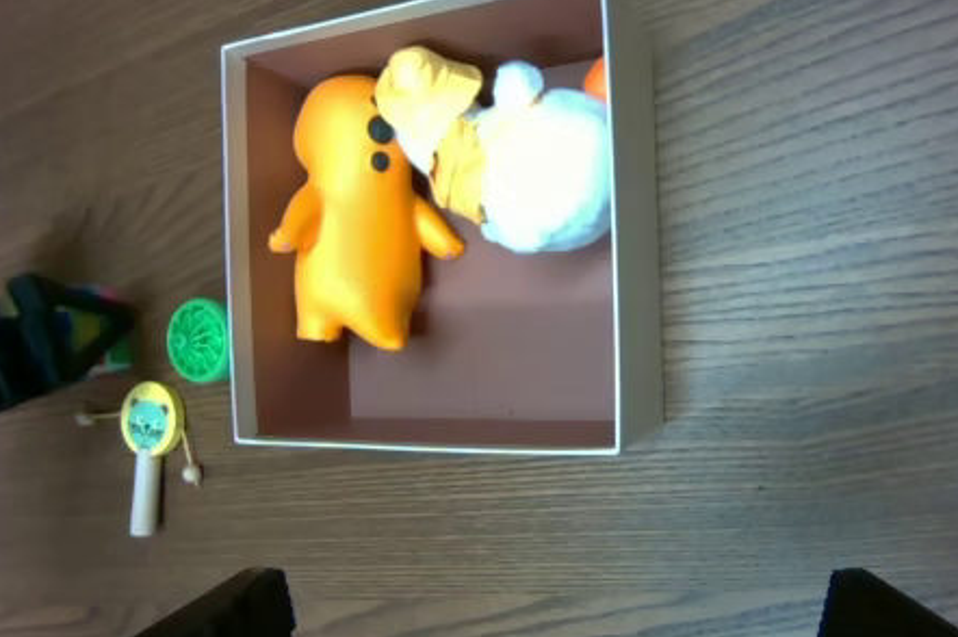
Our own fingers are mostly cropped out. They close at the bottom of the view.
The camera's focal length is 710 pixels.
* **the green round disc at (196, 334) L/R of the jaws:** left
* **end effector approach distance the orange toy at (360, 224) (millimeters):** 270
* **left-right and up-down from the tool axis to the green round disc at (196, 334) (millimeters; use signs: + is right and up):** (-218, -99)
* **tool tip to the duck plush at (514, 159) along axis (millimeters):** 243
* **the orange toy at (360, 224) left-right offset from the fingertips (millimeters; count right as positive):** -92
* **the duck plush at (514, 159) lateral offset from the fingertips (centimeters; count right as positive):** -1.5
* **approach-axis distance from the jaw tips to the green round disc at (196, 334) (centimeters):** 32.6
